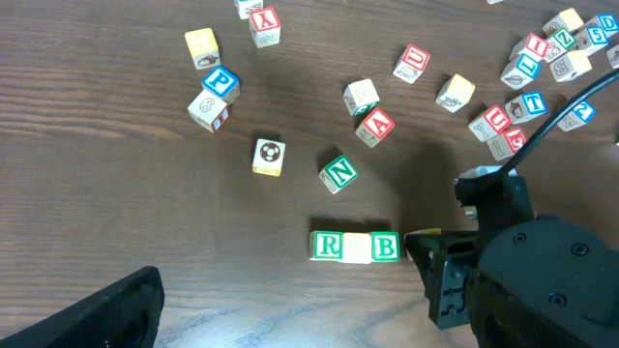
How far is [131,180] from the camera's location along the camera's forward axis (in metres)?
0.33

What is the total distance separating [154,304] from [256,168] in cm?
24.4

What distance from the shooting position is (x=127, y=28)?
0.37 meters

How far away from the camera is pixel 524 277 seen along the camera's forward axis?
6.26 inches

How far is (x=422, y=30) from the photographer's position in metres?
0.44

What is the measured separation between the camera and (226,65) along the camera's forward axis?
378 millimetres

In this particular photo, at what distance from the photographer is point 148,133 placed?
1.126ft

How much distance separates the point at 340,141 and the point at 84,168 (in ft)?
0.92

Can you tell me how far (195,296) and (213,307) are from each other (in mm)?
21

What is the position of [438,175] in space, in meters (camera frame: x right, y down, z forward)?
(0.157, 0.001, 0.388)

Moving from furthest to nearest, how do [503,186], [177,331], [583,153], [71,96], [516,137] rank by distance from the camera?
[583,153]
[516,137]
[71,96]
[177,331]
[503,186]

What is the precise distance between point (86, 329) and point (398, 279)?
329 mm

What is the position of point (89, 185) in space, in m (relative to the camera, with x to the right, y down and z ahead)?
(-0.229, 0.011, 0.321)

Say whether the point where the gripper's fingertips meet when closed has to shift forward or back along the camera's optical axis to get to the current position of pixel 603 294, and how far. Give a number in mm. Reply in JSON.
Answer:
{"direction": "forward", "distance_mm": 42}

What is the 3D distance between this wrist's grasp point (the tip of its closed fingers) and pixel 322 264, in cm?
25.3

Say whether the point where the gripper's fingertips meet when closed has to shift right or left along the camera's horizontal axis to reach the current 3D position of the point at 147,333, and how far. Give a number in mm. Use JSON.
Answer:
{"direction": "left", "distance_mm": 46}

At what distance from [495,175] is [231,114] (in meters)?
0.27

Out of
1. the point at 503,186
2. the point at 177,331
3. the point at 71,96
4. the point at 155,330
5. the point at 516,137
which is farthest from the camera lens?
the point at 516,137

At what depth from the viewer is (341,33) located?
416 mm

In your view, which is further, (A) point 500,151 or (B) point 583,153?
(B) point 583,153

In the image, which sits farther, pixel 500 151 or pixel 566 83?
pixel 566 83

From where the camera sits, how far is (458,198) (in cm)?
26.0

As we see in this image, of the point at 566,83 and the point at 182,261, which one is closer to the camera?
the point at 182,261

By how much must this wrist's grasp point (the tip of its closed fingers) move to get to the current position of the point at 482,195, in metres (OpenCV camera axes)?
(0.133, -0.017, 0.147)

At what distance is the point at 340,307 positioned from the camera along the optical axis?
332 mm

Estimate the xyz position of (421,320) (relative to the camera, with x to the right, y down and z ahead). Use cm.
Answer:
(12.0, 16.0, 34.2)

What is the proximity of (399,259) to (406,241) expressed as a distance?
0.03 metres
